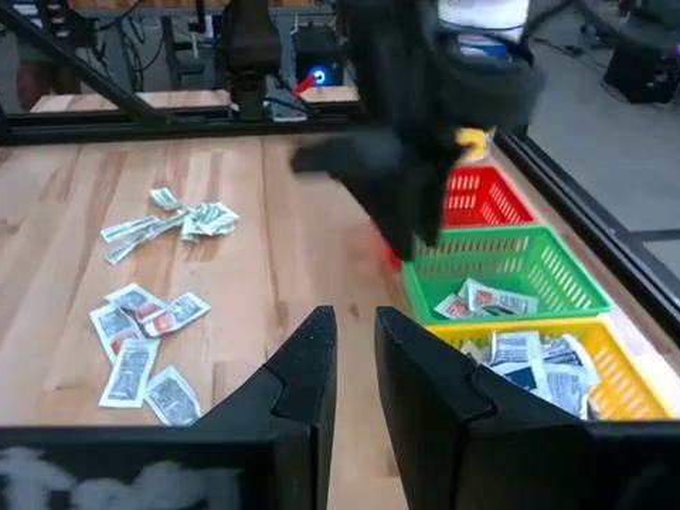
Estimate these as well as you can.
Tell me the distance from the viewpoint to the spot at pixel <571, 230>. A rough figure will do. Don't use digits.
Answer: five hundred forty-three millimetres
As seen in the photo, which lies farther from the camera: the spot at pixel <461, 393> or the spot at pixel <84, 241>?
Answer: the spot at pixel <84, 241>
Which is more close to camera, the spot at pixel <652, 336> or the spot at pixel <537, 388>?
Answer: the spot at pixel <537, 388>
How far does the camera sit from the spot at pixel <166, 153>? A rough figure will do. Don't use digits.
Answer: six hundred forty-two millimetres
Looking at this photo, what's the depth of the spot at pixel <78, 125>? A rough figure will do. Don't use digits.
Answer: six hundred fifty-eight millimetres
